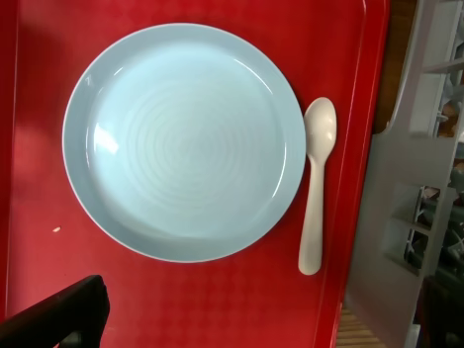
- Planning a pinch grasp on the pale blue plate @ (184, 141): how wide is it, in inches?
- 7.4 inches
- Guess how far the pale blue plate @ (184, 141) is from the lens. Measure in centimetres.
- 26.6 centimetres
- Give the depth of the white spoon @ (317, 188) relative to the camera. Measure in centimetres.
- 28.3 centimetres
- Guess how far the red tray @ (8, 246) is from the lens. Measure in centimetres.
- 25.5 centimetres
